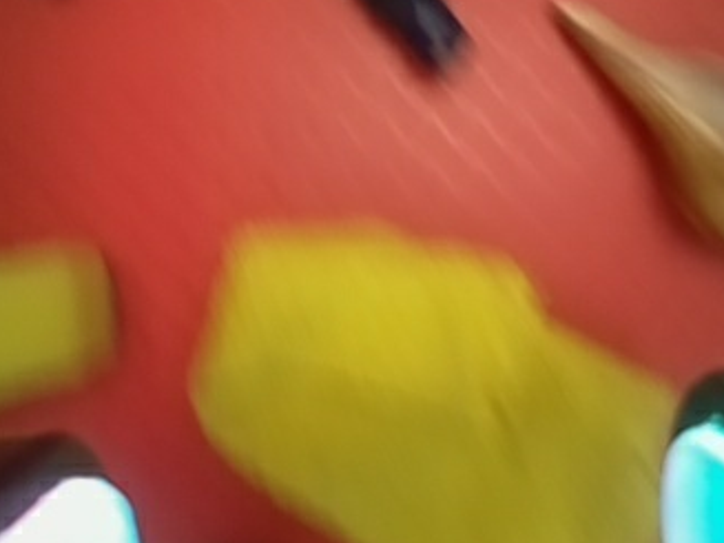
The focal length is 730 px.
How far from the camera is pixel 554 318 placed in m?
0.181

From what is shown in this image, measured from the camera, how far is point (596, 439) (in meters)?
0.164

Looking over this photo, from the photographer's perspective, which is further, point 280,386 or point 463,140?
point 463,140

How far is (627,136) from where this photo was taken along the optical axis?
0.582 feet

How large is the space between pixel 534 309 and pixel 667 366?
0.141 ft

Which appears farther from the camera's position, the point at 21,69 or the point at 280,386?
the point at 21,69

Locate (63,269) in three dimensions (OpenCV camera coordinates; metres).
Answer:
(-0.065, 0.000, 0.160)

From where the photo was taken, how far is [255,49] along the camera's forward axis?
179 mm

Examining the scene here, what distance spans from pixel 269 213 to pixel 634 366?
0.099 meters

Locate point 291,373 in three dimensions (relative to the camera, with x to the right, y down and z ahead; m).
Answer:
(-0.014, 0.020, 0.148)

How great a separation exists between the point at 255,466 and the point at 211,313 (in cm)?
4.5

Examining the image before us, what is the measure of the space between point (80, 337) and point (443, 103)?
0.100 meters

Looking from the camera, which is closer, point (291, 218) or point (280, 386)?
point (280, 386)

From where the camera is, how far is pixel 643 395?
0.547 feet

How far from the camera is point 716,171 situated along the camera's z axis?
15.4 cm

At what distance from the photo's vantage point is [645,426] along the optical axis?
6.51 inches

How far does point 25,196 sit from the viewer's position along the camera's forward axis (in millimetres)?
183

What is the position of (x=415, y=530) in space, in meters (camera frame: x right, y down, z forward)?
(0.011, 0.056, 0.160)

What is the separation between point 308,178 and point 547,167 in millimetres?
59

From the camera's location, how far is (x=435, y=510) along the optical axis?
160 millimetres
